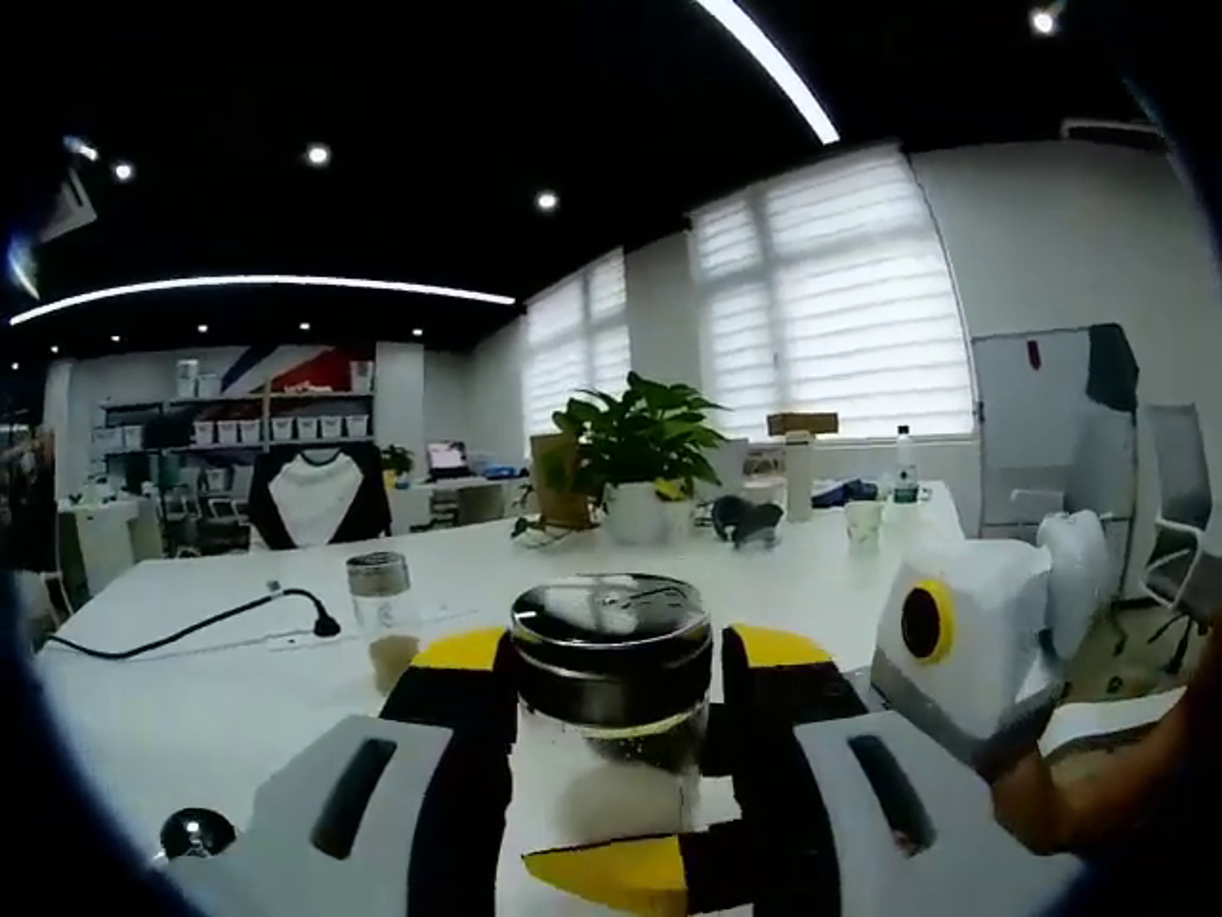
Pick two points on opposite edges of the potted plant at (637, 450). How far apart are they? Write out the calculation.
Real size ≈ 31.2 cm
Edges: (589, 493), (701, 395)
Size in pixels = √((701 − 589)² + (493 − 395)²) = 149 px
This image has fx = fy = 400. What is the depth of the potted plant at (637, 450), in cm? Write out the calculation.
Depth = focal length × real size / size in pixels = 400 × 31.2 / 149 = 83.8 cm
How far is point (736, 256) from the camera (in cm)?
239.1
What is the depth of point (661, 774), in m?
0.080
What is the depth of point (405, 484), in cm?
268.8
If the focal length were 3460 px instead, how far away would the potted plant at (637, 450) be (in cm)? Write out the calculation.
Depth = focal length × real size / size in pixels = 3460 × 31.2 / 149 = 724.5 cm
